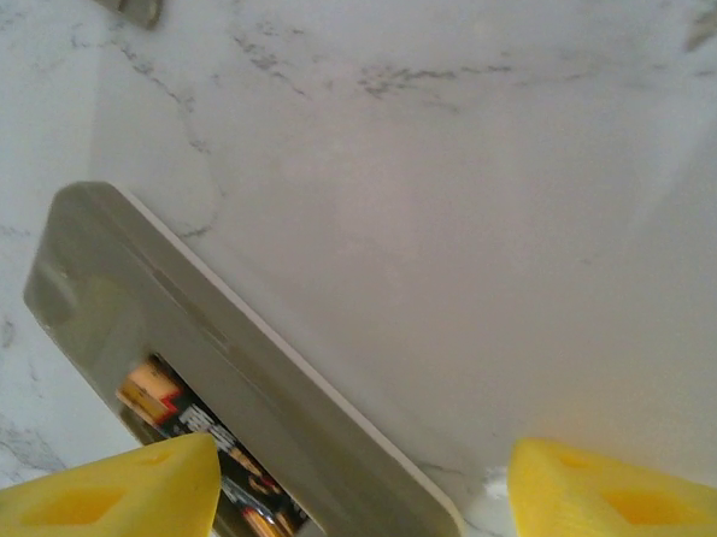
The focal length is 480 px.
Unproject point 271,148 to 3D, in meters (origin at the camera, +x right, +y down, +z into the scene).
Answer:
(-0.020, -0.028, 0.112)

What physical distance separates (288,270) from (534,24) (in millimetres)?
71

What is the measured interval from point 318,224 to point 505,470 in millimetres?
66

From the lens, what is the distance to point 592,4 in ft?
0.260

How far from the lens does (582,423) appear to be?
8.7 cm

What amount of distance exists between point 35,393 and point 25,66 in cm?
11.3

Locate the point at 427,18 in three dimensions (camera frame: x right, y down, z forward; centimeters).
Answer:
(1.3, -4.8, 9.2)

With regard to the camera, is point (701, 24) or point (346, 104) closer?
point (701, 24)

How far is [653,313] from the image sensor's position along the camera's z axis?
3.14 inches

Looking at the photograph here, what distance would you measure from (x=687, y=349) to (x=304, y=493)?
0.074 meters

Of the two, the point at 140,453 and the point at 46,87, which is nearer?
the point at 140,453

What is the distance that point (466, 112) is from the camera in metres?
0.091

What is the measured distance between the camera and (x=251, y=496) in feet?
0.323

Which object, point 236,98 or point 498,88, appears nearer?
point 498,88

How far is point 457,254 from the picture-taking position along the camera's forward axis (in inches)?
3.72

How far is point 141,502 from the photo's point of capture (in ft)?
0.212

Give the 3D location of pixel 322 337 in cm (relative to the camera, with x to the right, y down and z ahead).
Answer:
(-0.8, 1.6, 11.1)

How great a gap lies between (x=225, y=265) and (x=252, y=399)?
0.039 meters

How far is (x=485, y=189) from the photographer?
3.57 inches

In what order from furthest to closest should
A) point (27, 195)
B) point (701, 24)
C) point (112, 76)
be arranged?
1. point (27, 195)
2. point (112, 76)
3. point (701, 24)

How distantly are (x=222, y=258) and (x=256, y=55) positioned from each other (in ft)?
0.163

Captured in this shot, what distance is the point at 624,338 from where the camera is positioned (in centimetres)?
8.2

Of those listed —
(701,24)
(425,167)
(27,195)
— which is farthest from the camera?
(27,195)
